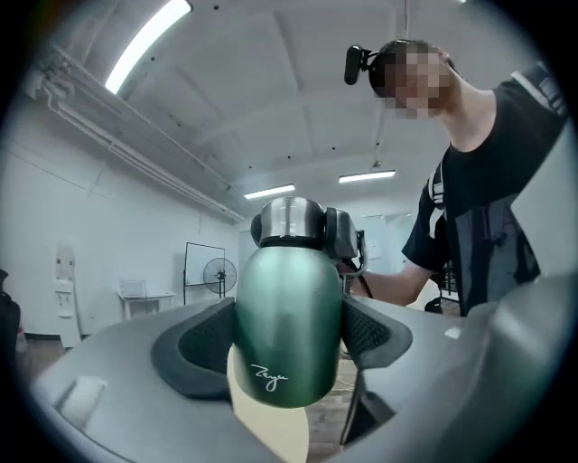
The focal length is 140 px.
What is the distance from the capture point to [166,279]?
2.02m

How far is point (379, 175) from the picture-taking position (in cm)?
234.8

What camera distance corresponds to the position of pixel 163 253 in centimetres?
204.5

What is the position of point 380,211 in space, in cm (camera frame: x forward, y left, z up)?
(342.6, -260.7, 54.3)

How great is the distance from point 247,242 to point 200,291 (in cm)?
192.9

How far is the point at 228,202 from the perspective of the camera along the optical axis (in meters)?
4.02

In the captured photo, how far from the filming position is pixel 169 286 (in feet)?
6.71

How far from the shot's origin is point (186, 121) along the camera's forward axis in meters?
1.74

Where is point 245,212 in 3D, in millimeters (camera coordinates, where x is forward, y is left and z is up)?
(4401, 1451, 608)

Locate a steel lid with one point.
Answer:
[288, 222]

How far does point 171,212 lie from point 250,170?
7.164 feet

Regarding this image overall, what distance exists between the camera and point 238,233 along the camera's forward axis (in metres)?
4.29

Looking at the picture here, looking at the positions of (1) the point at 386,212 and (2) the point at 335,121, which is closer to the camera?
(2) the point at 335,121

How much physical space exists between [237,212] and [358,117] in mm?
4192

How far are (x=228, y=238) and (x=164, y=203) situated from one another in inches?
82.36

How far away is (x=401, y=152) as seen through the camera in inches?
103.02

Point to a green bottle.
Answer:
(289, 325)

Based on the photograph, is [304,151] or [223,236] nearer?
[304,151]
